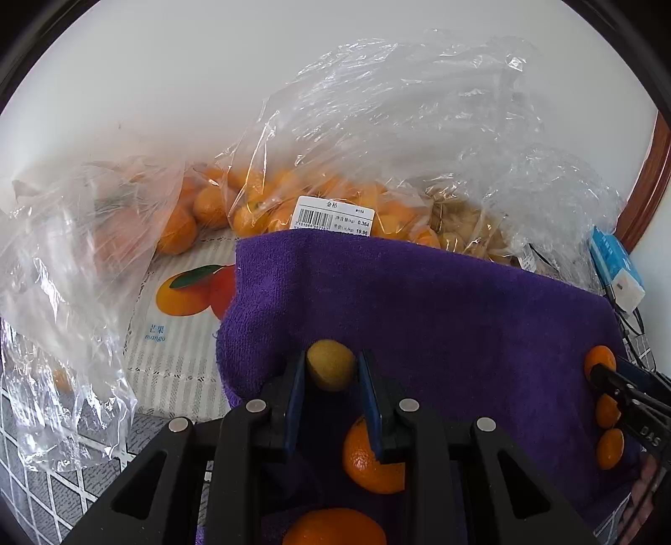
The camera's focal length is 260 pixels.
Query: Depth reading at the small yellow-brown fruit seen at x=331, y=364 (millimeters)?
Result: 110 millimeters
Query: What's the camera depth reading for the point at x=172, y=221 (millimeters)?
Result: 163 millimeters
Query: How far off is the purple towel seen at x=440, y=302 from whoever took this picture (millimeters)?
Result: 160 millimeters
Query: Tell me how far into the scene the point at x=248, y=369 sits, measured from the camera. (Unit: millimeters)
Result: 96 millimeters
Query: Let me know the depth of the point at x=538, y=189. (Unit: millimeters)
Result: 187 millimeters
Query: the camera and the point at x=333, y=493 more than 200 millimeters apart? Return a boolean.
Result: false
Query: In this picture, how far from the camera is the point at x=183, y=167 (millimeters)?
Result: 167 millimeters
